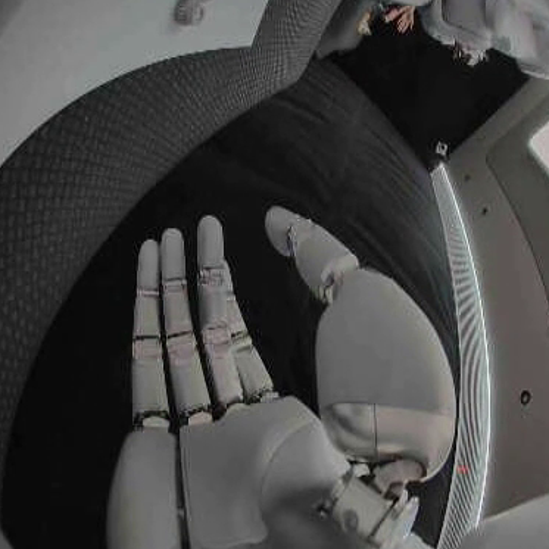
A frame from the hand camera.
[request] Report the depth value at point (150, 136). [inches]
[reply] about 7.1 inches
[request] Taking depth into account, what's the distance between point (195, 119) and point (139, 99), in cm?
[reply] about 11.9 centimetres
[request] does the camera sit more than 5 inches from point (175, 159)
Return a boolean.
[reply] true
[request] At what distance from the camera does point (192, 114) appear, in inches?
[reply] about 9.0 inches
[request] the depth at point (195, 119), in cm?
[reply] about 24.4 centimetres
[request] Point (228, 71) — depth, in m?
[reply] about 0.235 metres
